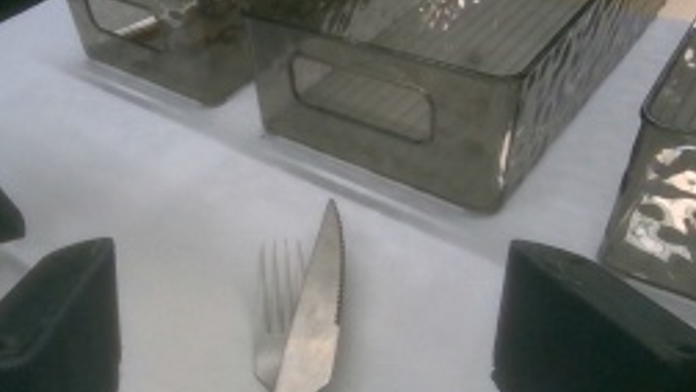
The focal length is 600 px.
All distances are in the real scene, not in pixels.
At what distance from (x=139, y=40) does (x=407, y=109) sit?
0.20 metres

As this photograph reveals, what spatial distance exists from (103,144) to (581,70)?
0.28 m

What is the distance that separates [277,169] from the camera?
34.1cm

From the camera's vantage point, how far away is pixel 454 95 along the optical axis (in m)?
0.27

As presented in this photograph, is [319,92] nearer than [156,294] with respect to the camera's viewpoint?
No

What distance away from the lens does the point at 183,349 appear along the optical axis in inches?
9.88

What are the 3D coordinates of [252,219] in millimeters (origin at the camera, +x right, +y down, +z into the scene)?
(-50, 12, 312)

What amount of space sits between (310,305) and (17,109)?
11.73 inches

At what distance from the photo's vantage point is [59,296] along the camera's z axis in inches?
2.85

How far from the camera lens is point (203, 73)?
1.234 feet

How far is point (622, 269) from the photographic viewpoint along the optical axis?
0.27m

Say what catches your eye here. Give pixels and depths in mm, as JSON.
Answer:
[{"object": "knife", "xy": [305, 329], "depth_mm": 237}, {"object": "fork", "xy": [272, 299], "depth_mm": 271}]

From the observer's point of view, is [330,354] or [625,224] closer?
[330,354]

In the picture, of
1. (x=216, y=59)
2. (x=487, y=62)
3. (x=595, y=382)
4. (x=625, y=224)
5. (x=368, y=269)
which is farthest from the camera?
(x=487, y=62)

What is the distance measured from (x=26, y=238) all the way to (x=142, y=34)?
0.521 feet

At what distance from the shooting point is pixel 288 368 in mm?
226

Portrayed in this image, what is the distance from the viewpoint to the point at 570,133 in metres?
0.35

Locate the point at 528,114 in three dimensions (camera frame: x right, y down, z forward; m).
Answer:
(0.078, -0.035, 0.281)
